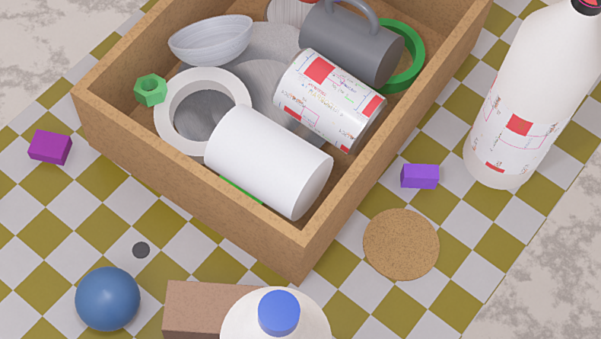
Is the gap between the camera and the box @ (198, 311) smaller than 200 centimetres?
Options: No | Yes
Yes
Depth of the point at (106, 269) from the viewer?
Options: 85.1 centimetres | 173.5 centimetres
85.1 centimetres
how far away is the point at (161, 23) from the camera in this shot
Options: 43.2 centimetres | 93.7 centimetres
93.7 centimetres
